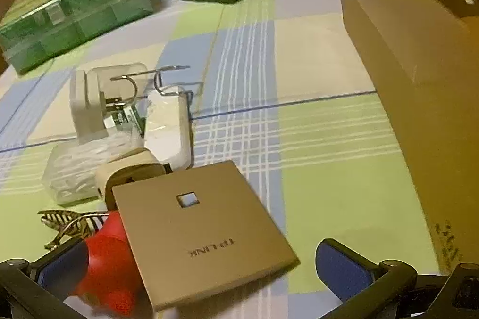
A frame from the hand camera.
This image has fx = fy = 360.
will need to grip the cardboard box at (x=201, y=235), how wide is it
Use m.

It measures about 0.085 metres.

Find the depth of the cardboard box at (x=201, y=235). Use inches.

About 7.9 inches from the camera.

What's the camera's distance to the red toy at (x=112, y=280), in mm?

Somewhere near 185 millimetres.

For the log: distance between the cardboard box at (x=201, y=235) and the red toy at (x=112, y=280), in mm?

roughly 57 millimetres

